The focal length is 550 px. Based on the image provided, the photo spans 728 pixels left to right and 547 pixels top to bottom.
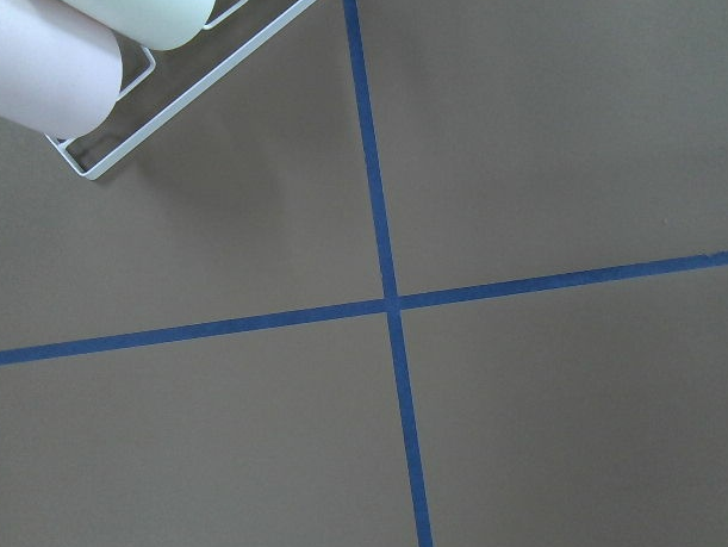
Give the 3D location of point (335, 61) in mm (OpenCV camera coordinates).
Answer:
(-21, -157, 411)

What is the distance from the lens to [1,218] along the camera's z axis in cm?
40.4

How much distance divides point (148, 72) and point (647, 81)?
1.202 feet

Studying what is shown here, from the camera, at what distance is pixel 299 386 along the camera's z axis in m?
0.398

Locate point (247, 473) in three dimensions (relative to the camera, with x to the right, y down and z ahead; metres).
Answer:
(-0.083, 0.143, 0.395)

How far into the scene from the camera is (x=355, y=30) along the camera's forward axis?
41.2 centimetres

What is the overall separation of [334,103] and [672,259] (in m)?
0.272

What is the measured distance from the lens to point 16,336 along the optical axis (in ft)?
1.309

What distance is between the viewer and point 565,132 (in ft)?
1.340

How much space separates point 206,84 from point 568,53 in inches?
10.54

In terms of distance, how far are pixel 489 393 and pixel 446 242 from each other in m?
0.113

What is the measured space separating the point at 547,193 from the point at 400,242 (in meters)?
0.113

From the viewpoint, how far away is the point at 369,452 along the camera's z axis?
0.396 meters

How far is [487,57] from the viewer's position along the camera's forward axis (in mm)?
411

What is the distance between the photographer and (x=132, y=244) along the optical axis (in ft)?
1.322

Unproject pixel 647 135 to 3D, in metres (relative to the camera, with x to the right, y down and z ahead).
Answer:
(0.209, -0.102, 0.409)

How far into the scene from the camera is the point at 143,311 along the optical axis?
0.401m

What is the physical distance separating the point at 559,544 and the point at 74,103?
422mm
